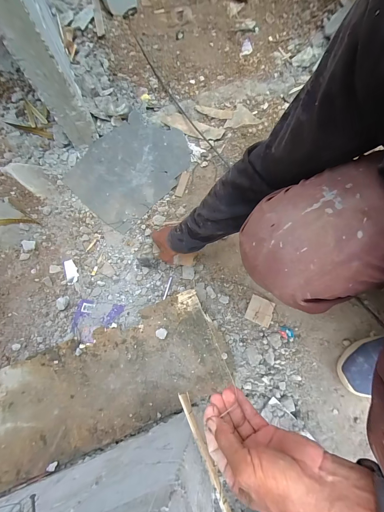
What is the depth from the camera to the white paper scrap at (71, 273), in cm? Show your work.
Opposite edges: (68, 259), (74, 283)
True size across the view ≈ 7.2 cm
Size in pixels = √((74 − 68)² + (283 − 259)²) = 25 px
Focal length ≈ 250 px
Distance = focal length × true size / size in pixels = 250 × 7.2 / 25 = 72.0 cm
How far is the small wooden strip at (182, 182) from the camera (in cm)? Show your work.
Opposite edges: (186, 171), (178, 197)
True size across the view ≈ 9.0 cm
Size in pixels = √((186 − 178)² + (197 − 171)²) = 27 px
Distance = focal length × true size / size in pixels = 250 × 9.0 / 27 = 83.3 cm
